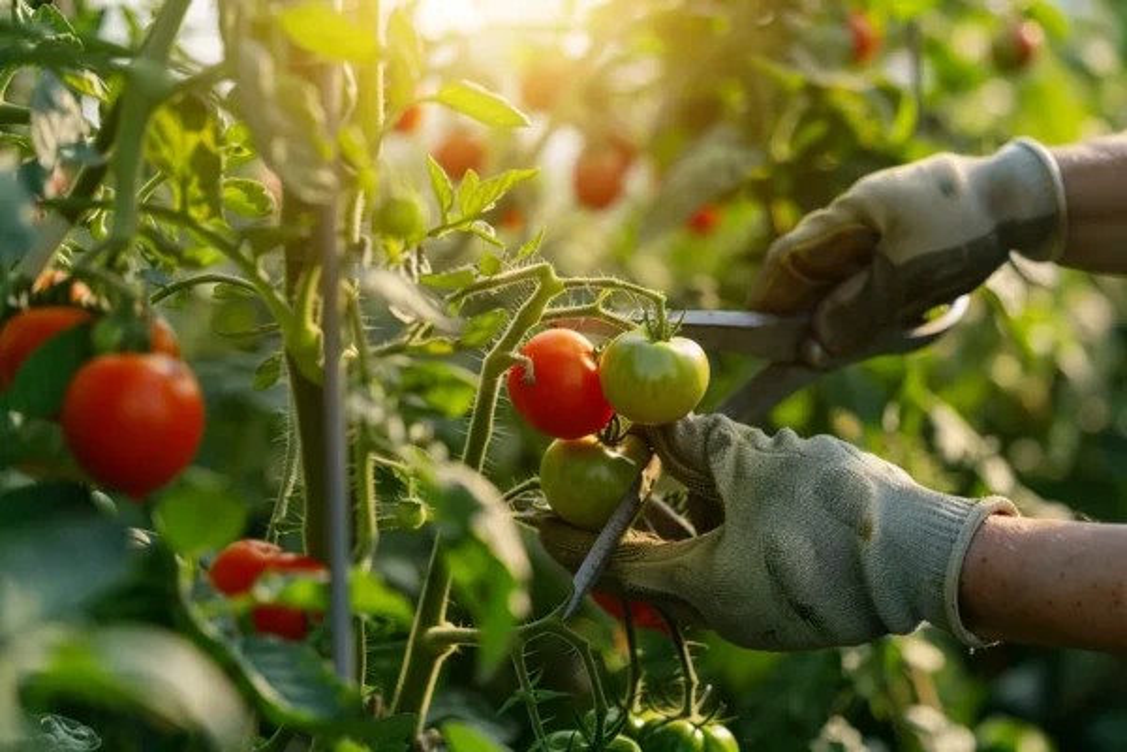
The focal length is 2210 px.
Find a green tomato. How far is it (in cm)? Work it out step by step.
Pixel: (652, 376)
Edge pixels: (600, 373), (707, 382)
Size in the image = sqrt((707 - 600)^2 + (382 - 373)^2) = 107 px
Actual size: about 5.5 cm
Distance = focal length * actual size / size in the image = 2210 * 5.5 / 107 = 113.6 cm
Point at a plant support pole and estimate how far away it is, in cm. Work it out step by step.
Pixel: (333, 401)
Edge pixels: (339, 6), (344, 677)
Size in the image = sqrt((344 - 339)^2 + (677 - 6)^2) = 671 px
Actual size: about 27.2 cm
Distance = focal length * actual size / size in the image = 2210 * 27.2 / 671 = 89.6 cm
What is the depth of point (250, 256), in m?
0.977
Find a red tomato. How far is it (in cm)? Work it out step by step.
Pixel: (134, 420)
Edge pixels: (96, 480), (171, 358)
Size in the image = sqrt((171 - 96)^2 + (480 - 358)^2) = 143 px
Actual size: about 5.7 cm
Distance = focal length * actual size / size in the image = 2210 * 5.7 / 143 = 88.1 cm
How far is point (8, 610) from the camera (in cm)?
76.4
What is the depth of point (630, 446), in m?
1.245
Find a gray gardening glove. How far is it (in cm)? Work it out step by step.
Pixel: (793, 540)
Edge pixels: (541, 525), (1015, 514)
Size in the image = sqrt((1015 - 541)^2 + (525 - 514)^2) = 474 px
Actual size: about 25.9 cm
Distance = focal length * actual size / size in the image = 2210 * 25.9 / 474 = 120.8 cm
